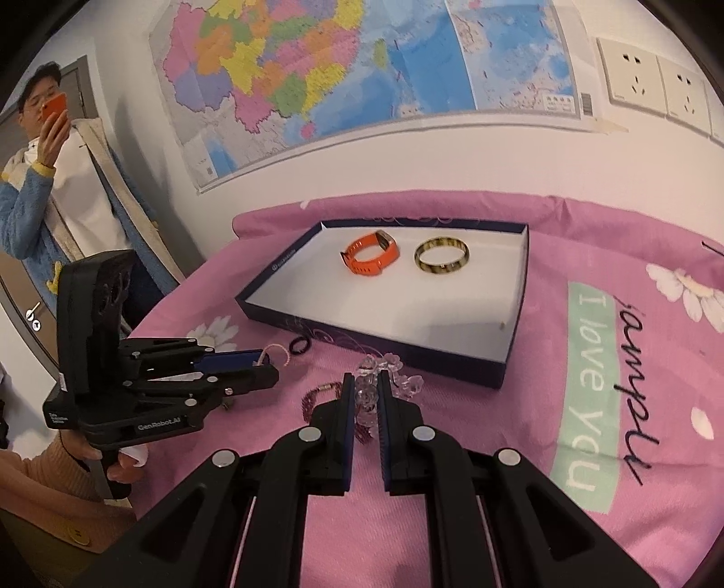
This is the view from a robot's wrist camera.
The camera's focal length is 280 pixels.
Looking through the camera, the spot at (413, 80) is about 0.261 m away.
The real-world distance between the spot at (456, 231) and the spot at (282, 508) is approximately 0.316 m.
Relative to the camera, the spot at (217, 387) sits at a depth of 0.153 m.
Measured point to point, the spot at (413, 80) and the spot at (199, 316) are 0.452 m apart.
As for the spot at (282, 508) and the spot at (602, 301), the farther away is the spot at (602, 301).
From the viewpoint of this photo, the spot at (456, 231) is 0.302 m away.
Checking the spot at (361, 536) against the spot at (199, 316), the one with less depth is the spot at (361, 536).
